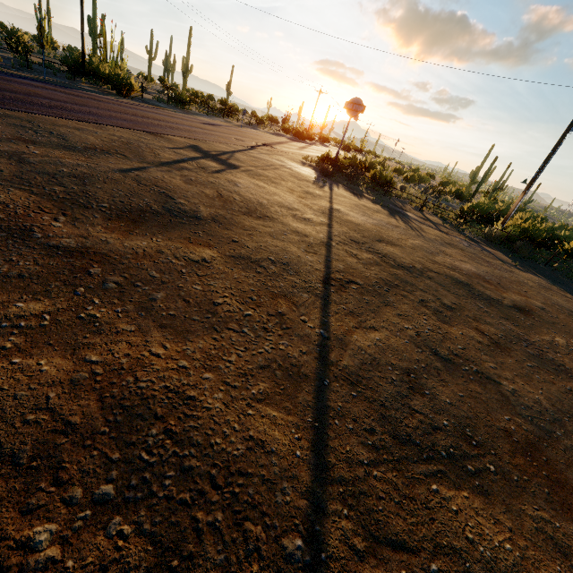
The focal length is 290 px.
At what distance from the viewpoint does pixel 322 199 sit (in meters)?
11.7

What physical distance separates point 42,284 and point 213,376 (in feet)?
7.56

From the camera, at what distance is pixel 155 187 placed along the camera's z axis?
21.9 feet

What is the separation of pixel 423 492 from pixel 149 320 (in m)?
3.35

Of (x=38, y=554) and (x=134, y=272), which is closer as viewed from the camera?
(x=38, y=554)

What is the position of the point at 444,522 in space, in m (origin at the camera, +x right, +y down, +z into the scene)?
(1.37, 2.05, 2.48)

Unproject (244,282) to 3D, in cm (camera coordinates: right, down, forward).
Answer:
(-69, -7, 473)

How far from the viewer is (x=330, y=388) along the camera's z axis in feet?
11.2

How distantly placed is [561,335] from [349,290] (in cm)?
603

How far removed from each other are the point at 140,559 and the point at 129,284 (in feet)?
9.60

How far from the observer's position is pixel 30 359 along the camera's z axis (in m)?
2.54

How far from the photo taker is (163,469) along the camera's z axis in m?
2.15

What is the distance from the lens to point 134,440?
2.26 m

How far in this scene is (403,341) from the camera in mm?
4676

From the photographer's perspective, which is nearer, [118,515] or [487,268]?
[118,515]

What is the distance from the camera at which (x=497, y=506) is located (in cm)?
280

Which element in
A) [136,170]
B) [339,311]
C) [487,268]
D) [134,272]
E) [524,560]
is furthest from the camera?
[487,268]

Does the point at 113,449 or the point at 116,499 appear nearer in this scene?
the point at 116,499

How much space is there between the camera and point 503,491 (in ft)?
9.71

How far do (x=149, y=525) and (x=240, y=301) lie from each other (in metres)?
2.75

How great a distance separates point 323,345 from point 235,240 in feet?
9.97

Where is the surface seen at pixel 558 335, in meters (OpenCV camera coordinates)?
(6.79, 1.22, 7.16)

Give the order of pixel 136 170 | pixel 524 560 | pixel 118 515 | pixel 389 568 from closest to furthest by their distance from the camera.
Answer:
pixel 118 515 → pixel 389 568 → pixel 524 560 → pixel 136 170
